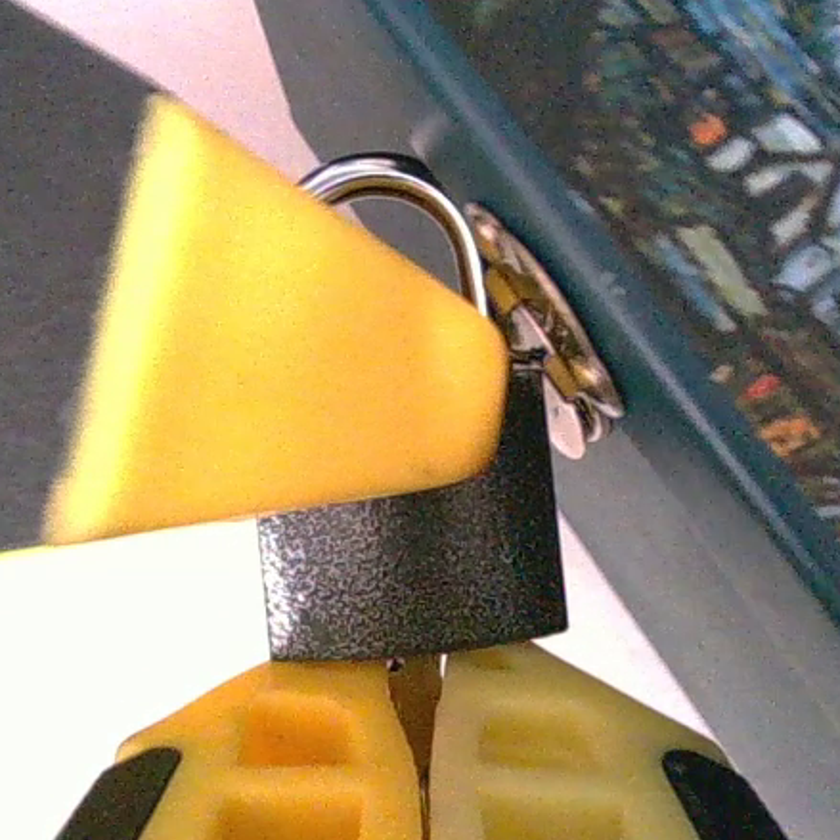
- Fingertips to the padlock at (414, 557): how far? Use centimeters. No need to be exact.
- about 2 cm
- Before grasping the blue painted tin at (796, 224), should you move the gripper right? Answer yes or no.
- yes
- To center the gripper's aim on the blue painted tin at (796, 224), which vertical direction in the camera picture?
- up
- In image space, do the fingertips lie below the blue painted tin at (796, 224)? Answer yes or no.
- yes
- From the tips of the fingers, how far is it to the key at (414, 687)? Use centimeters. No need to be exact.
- about 2 cm
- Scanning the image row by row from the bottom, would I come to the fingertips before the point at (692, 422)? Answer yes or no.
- yes
